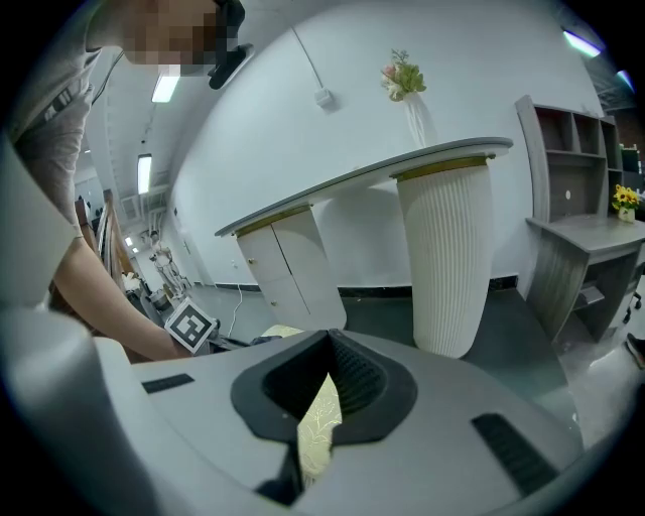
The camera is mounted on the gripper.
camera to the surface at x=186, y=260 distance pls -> Approximately 300.0 centimetres.
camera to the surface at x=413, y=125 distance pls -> Approximately 32.1 centimetres.
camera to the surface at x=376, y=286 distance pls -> Approximately 102.0 centimetres.
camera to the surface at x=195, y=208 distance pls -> Approximately 183.5 centimetres.
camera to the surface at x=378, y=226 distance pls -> Approximately 85.2 centimetres.
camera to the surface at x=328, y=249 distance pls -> Approximately 106.6 centimetres.
